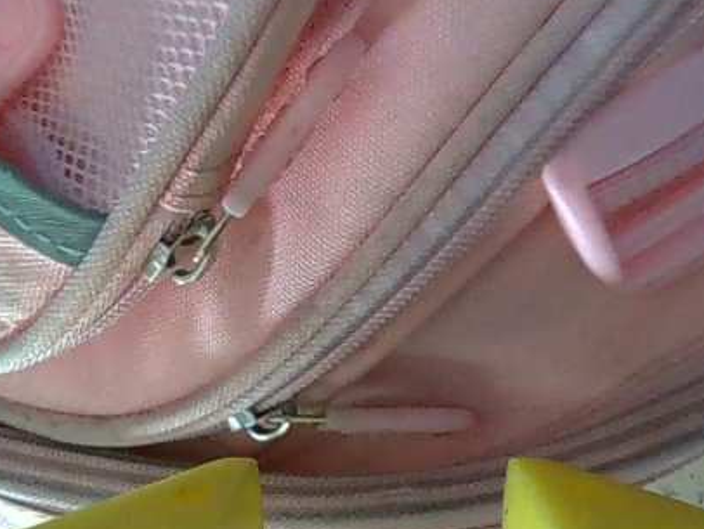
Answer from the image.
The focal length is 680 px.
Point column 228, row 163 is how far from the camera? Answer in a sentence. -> Along the camera's viewing axis, point column 228, row 163 is 9.3 cm out.
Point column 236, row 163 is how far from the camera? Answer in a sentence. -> Along the camera's viewing axis, point column 236, row 163 is 9.4 cm out.
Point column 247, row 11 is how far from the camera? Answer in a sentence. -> Along the camera's viewing axis, point column 247, row 11 is 8.2 cm out.
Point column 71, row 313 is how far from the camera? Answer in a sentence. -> Along the camera's viewing axis, point column 71, row 313 is 10.2 cm out.
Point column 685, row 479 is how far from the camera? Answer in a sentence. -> Along the camera's viewing axis, point column 685, row 479 is 13.8 cm out.
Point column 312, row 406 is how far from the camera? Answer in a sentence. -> Along the camera's viewing axis, point column 312, row 406 is 12.0 cm out.
